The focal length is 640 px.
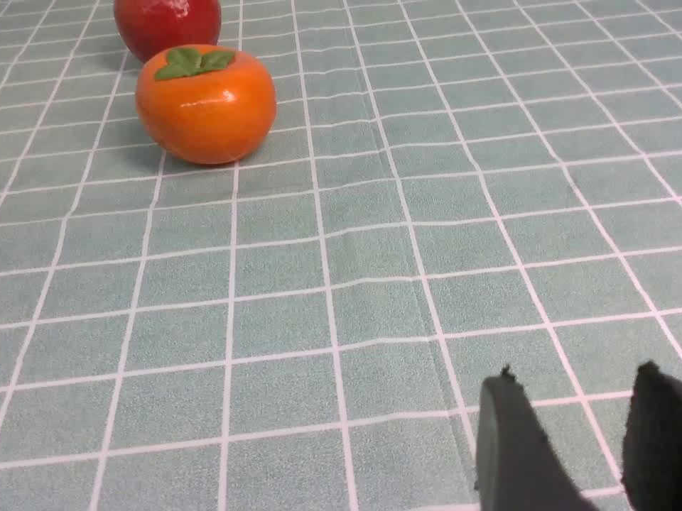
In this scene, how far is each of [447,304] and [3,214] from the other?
0.884 feet

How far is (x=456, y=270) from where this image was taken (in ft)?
1.062

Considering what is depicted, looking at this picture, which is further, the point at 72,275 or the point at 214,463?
the point at 72,275

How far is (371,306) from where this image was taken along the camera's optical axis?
308mm

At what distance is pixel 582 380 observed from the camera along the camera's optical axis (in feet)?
0.883

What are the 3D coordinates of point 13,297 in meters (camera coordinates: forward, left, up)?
(0.329, 0.169, -0.021)

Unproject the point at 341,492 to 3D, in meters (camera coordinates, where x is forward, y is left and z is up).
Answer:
(0.237, 0.000, -0.088)

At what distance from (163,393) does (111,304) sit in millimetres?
68

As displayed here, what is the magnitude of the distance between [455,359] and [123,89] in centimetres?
35.6

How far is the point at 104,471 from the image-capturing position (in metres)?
0.249

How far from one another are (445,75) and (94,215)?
268 mm

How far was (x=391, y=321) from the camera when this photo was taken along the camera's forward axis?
0.300 metres

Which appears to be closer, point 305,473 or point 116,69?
point 305,473

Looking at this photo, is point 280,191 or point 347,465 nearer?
point 347,465

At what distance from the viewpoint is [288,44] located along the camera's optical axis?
54.3cm

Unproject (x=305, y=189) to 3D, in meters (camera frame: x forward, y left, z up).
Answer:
(0.385, 0.021, 0.040)

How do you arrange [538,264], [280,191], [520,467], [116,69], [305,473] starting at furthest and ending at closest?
1. [116,69]
2. [280,191]
3. [538,264]
4. [305,473]
5. [520,467]

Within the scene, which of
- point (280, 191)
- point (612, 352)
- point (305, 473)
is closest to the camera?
point (305, 473)

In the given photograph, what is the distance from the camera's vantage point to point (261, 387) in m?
0.276

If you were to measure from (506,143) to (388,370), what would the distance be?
0.194 m

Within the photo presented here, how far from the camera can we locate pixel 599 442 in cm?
24.7

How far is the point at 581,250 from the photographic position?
329mm

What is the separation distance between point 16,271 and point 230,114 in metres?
0.146
